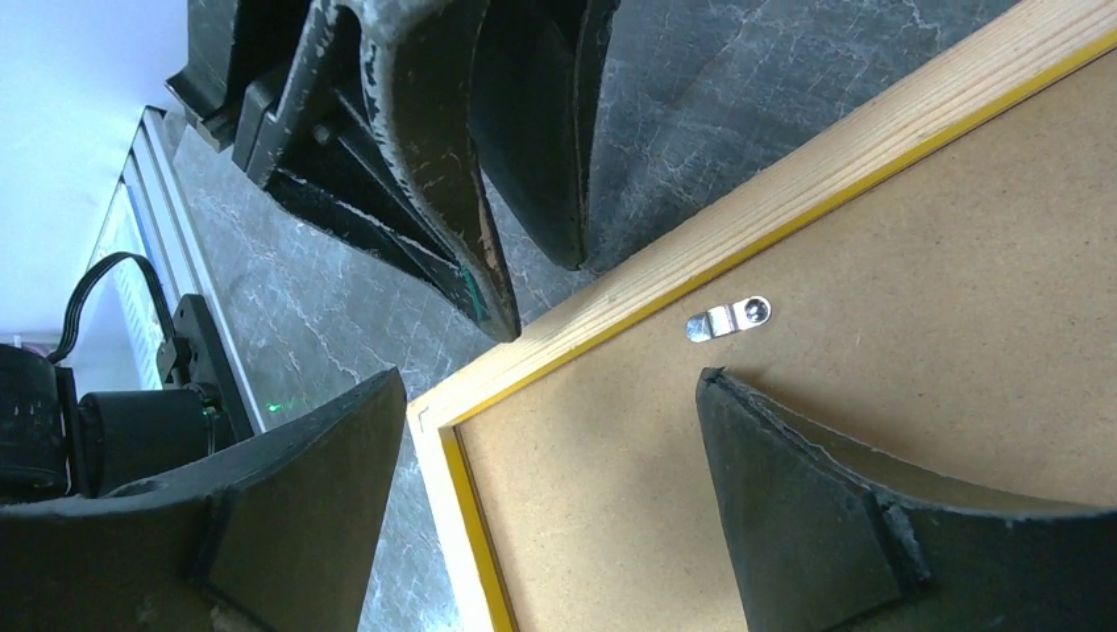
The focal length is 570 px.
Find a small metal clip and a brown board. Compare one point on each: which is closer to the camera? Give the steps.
Small metal clip: at (727, 319), depth ≈ 15.1 cm
Brown board: at (937, 341), depth ≈ 12.4 cm
Compare the depths: 12.4 < 15.1
Answer: brown board
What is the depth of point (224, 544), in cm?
6.8
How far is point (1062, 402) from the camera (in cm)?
11.1
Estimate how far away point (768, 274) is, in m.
0.15
